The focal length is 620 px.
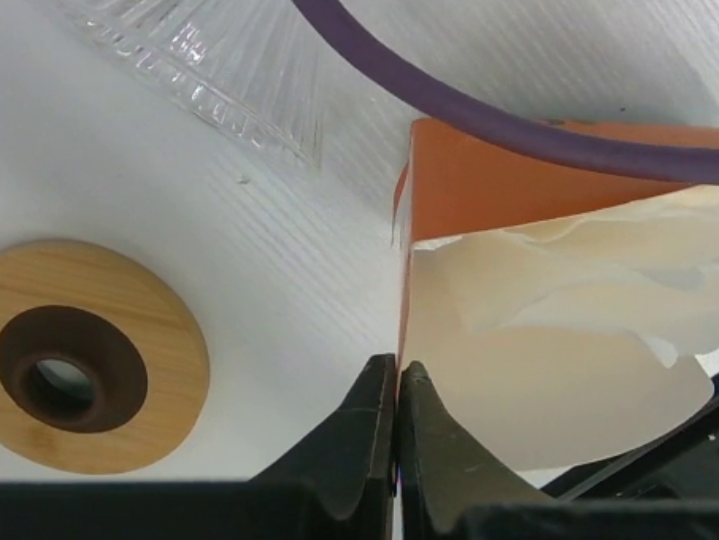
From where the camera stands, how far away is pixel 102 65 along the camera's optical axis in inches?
9.63

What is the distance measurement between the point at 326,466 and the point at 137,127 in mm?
207

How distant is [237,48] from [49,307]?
5.42 inches

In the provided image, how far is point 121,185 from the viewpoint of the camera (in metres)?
0.263

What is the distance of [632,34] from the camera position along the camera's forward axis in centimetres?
23.2

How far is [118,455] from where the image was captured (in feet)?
1.004

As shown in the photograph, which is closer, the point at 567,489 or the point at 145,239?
the point at 145,239

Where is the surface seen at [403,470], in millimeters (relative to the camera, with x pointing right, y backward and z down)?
(6, -87, 29)

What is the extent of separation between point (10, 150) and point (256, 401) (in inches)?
5.96

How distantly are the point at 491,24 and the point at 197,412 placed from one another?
21.3 centimetres

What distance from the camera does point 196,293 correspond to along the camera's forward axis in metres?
0.282

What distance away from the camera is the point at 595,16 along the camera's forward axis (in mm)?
230

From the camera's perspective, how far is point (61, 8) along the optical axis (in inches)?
9.34

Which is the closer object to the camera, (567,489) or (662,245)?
(662,245)

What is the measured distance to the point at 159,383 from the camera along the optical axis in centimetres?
28.9

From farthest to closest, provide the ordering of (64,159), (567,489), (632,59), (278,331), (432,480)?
(567,489)
(278,331)
(64,159)
(632,59)
(432,480)

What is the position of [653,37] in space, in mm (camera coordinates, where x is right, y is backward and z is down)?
(111, -232, -88)

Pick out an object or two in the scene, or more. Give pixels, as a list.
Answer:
- packet (511, 186)
